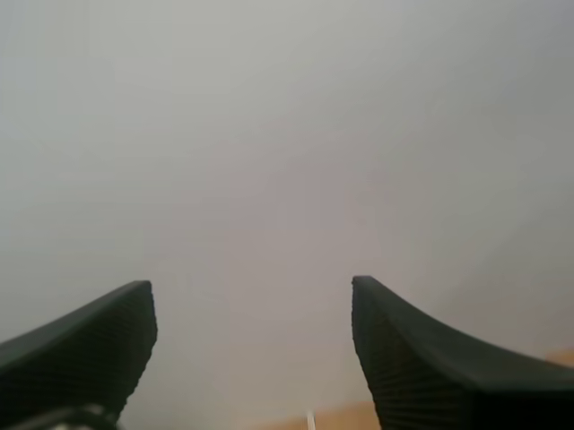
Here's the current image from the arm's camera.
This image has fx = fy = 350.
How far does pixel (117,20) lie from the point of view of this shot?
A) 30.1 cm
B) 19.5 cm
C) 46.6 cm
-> A) 30.1 cm
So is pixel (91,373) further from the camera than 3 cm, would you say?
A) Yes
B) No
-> A) Yes
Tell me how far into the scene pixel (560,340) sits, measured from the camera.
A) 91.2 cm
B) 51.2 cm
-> B) 51.2 cm
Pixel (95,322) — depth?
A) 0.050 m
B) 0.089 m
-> B) 0.089 m
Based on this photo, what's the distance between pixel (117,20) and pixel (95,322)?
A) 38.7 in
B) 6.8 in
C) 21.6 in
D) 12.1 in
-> D) 12.1 in
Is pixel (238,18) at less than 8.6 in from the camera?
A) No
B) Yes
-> A) No
